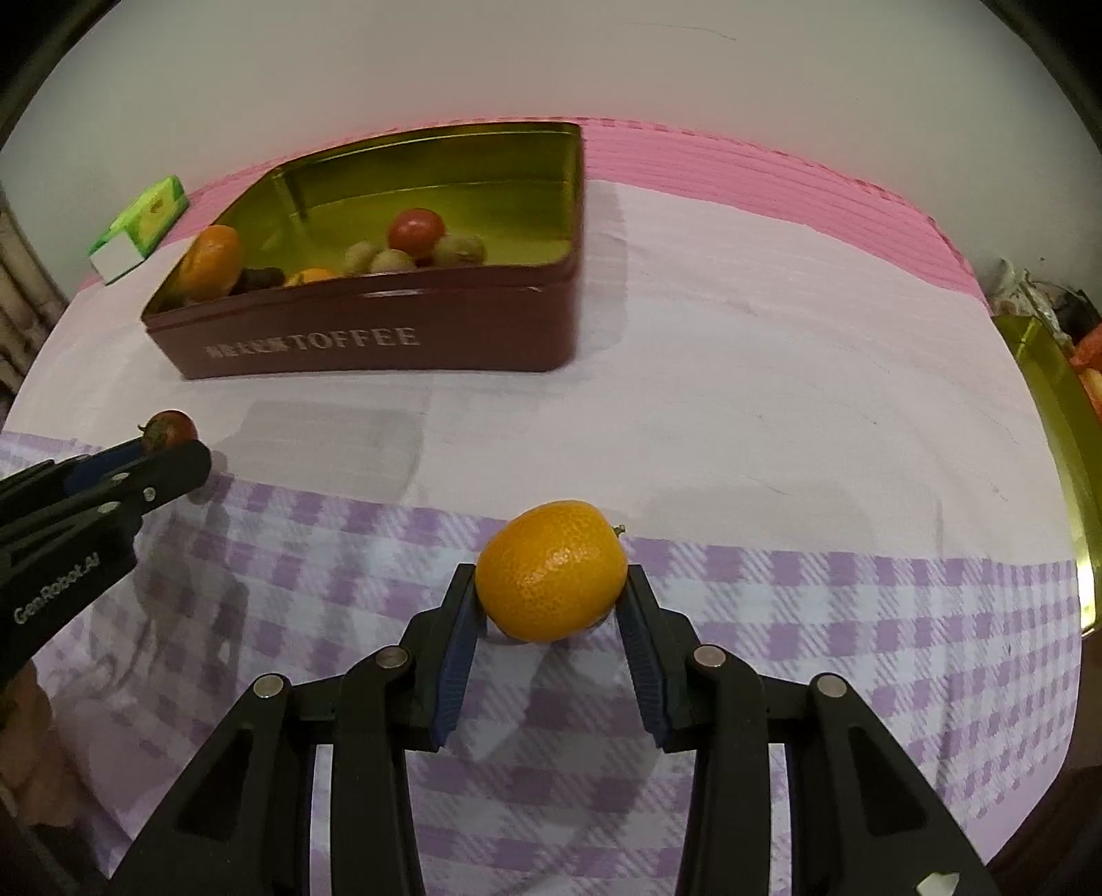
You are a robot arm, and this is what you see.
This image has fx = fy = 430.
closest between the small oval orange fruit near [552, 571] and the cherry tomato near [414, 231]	The small oval orange fruit
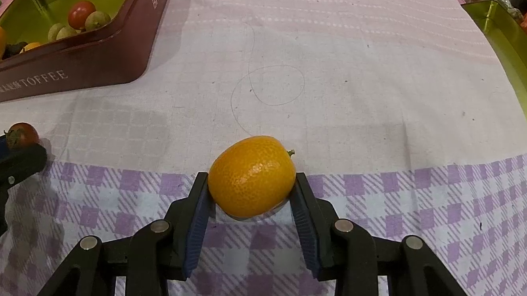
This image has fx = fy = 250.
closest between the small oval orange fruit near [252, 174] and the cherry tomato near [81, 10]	The small oval orange fruit
